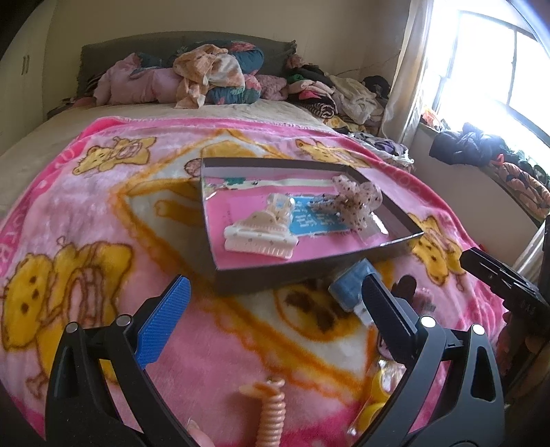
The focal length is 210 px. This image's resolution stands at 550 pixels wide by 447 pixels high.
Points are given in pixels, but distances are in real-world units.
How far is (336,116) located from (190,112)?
1.24m

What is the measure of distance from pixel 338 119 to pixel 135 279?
1.77m

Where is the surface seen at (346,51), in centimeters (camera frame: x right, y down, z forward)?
(83.4, -193.4, 177.8)

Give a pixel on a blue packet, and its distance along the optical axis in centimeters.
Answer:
[351, 291], 17.3 centimeters

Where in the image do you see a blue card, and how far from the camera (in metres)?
[316, 220], 0.299 metres

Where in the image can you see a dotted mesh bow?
(358,203)

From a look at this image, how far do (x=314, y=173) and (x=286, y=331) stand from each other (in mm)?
314

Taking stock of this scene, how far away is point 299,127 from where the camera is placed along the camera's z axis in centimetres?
79.4

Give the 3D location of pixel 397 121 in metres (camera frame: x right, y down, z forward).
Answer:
(1.097, -0.872, 1.514)

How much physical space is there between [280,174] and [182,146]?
0.24 m

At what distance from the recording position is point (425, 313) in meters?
0.19

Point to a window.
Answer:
(498, 62)

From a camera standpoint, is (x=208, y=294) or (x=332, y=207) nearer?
(x=208, y=294)

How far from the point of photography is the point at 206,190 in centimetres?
31.0

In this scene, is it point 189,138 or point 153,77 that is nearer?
point 189,138

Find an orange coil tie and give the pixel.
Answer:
[272, 413]

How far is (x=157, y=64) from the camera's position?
116.9 cm

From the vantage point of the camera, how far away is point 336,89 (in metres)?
1.57

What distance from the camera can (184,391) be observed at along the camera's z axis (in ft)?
0.36

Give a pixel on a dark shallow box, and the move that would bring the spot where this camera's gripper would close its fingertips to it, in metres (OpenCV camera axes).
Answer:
(261, 275), offset (-0.011, 0.014, 0.047)

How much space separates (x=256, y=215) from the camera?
9.06 inches

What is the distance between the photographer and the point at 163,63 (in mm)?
1208

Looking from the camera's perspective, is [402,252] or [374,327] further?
[402,252]
